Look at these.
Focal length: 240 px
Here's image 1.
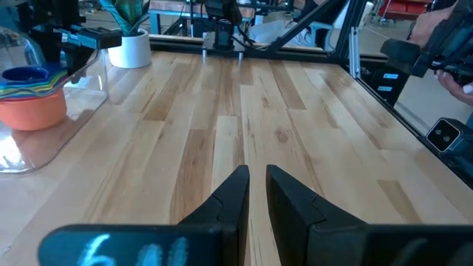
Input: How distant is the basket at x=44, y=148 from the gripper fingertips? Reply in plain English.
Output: Roughly 353 millimeters.
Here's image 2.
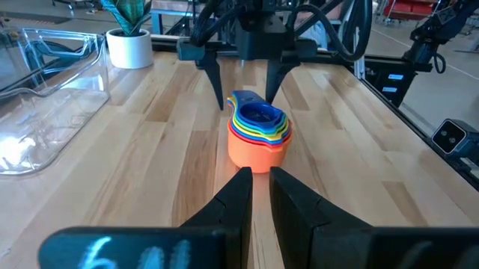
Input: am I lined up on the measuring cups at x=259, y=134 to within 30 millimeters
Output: No.
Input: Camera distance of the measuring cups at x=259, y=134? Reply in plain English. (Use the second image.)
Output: About 285 millimeters.
